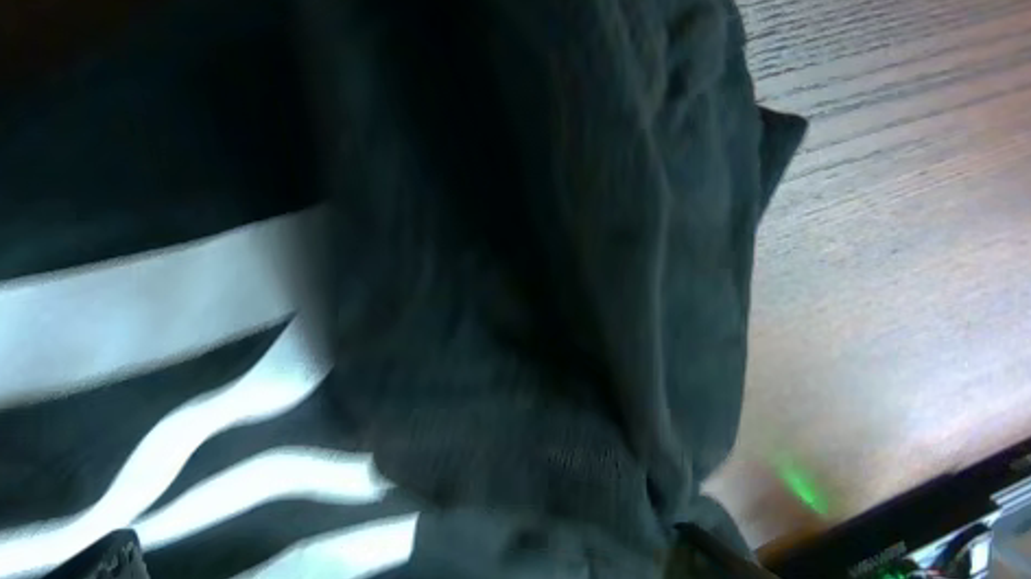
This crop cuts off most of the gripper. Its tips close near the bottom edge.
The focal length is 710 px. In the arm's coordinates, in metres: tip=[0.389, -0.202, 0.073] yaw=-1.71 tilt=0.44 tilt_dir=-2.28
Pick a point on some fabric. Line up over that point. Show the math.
Fabric: pixel (280, 300)
Going straight down, the gripper lands at: (311, 344)
Offset right in the picture ≈ -0.003 m
Offset up in the picture ≈ 0.009 m
Picture right, in the arm's axes = (cos(yaw), sin(yaw)) = (cos(-1.71), sin(-1.71)) = (-0.139, -0.990)
Picture up, in the arm's axes = (-sin(yaw), cos(yaw)) = (0.990, -0.139)
Move = offset right * picture right + offset up * picture up = -0.003 * (-0.139, -0.990) + 0.009 * (0.990, -0.139) = (0.009, 0.002) m
Goal = tip + move = (0.389, -0.202) + (0.009, 0.002) = (0.398, -0.200) m
Distance to move = sqrt(0.009^2 + 0.002^2) = 0.009 m
Lined up before moving (within 0.02 m)? 0.009 < 0.02, so yes
